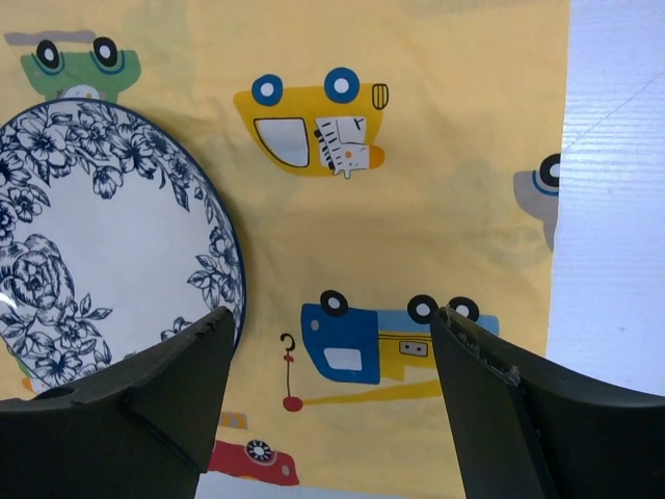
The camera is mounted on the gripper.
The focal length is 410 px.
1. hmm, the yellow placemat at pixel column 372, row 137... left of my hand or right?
Right
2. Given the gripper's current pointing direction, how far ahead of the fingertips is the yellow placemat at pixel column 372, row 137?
11.5cm
